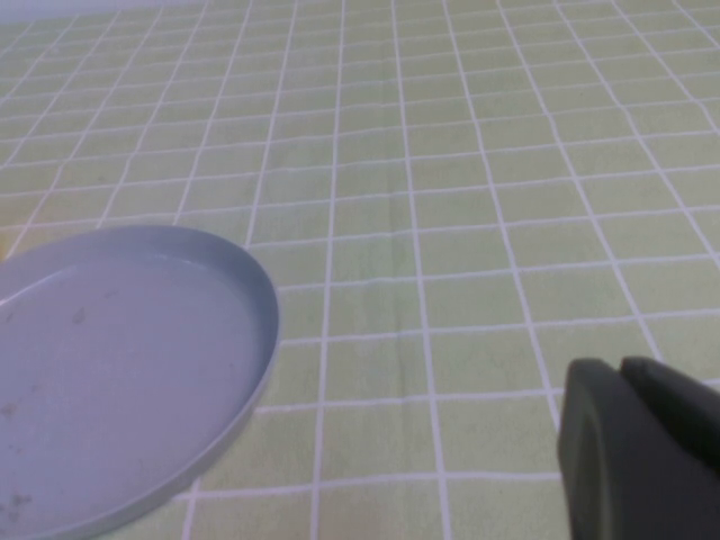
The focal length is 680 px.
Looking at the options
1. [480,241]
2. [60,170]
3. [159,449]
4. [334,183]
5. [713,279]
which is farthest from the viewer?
[60,170]

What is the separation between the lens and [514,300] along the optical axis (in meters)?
0.35

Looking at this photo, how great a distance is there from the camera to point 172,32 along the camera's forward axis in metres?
0.69

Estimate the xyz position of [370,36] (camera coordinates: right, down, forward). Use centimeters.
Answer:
(1.2, -23.0, 63.7)

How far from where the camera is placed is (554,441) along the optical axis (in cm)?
28.6

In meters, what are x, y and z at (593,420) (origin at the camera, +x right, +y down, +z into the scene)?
(0.034, 0.020, 0.100)

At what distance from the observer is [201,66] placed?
622 mm

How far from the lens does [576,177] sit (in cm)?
43.2

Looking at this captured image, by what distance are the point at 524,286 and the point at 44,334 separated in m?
0.25

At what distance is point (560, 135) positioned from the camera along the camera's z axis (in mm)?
471

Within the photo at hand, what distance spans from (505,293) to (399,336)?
0.06 metres

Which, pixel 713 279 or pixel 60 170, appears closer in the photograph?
pixel 713 279

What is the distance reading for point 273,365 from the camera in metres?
0.33

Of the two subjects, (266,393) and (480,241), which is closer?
(266,393)

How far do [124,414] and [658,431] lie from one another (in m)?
0.27

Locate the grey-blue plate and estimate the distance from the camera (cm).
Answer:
(113,372), 33.3 cm

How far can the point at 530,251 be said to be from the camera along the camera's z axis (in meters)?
0.38

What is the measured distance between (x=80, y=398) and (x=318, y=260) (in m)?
0.14
